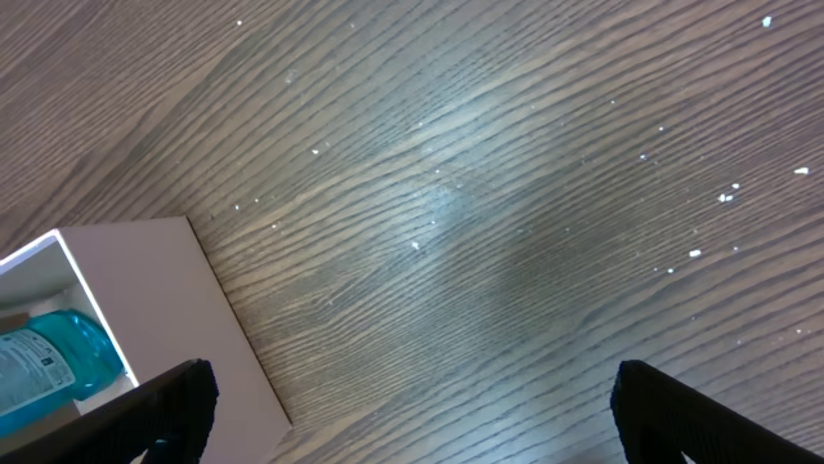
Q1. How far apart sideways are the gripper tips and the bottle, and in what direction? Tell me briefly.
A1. To line the gripper up with the bottle, it needs to move 261 mm left.

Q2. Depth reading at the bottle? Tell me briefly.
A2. From the viewpoint of this photo, the bottle is 310 mm away.

